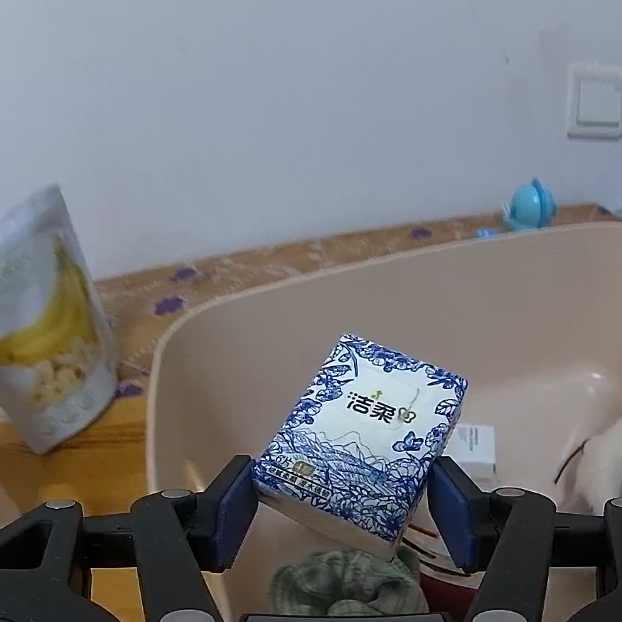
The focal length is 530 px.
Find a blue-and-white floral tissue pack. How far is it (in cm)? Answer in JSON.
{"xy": [347, 461], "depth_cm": 14.2}
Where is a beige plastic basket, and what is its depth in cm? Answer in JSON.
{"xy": [556, 323], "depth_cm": 32.4}
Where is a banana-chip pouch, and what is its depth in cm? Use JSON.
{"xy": [23, 308], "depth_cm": 29.8}
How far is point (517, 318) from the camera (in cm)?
31.3
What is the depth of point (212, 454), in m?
0.260
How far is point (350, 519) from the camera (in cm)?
13.1
